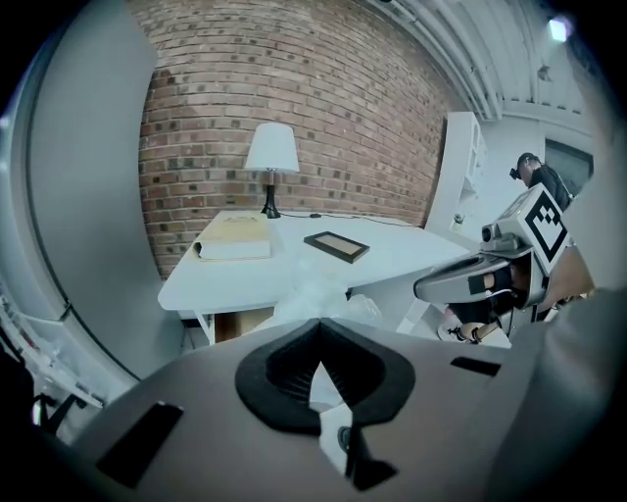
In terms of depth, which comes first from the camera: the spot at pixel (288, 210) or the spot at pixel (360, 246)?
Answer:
The spot at pixel (360, 246)
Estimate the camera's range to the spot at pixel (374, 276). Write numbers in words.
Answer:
Twelve inches
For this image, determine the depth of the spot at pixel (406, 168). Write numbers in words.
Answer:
Thirty-nine inches
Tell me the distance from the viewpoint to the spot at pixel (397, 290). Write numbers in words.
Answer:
Twenty-nine inches
